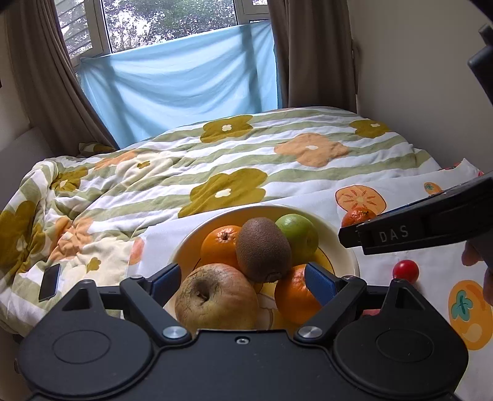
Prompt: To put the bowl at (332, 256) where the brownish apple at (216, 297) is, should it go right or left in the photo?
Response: Left

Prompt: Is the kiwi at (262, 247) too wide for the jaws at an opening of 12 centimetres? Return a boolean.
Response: False

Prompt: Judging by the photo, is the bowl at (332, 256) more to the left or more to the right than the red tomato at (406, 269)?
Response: Left

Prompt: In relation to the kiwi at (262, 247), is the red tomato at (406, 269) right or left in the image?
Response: Right

